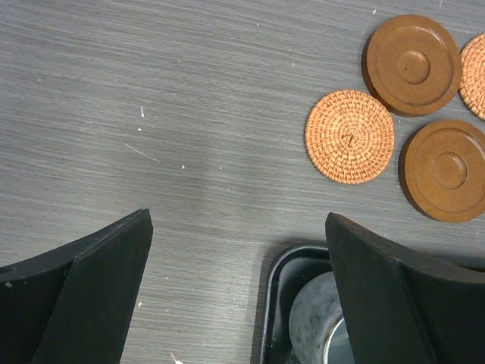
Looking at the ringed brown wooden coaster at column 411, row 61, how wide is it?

around 107 millimetres

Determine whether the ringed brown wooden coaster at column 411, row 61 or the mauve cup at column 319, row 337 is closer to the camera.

the mauve cup

